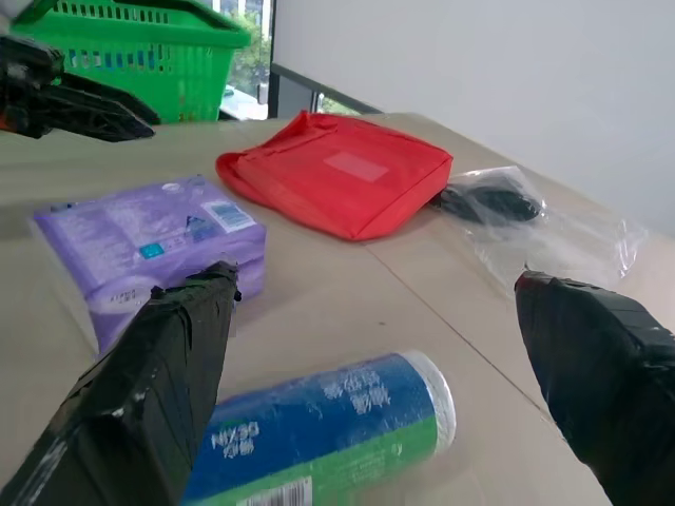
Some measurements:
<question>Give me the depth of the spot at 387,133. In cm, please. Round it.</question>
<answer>53 cm.</answer>
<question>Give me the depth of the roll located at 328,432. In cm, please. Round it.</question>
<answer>17 cm.</answer>
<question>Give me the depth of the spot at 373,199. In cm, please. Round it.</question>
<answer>41 cm.</answer>
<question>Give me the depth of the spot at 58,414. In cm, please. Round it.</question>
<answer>6 cm.</answer>
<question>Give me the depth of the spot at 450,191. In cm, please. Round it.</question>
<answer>46 cm.</answer>
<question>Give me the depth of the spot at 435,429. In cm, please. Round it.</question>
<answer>19 cm.</answer>
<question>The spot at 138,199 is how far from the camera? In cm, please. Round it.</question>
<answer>28 cm.</answer>
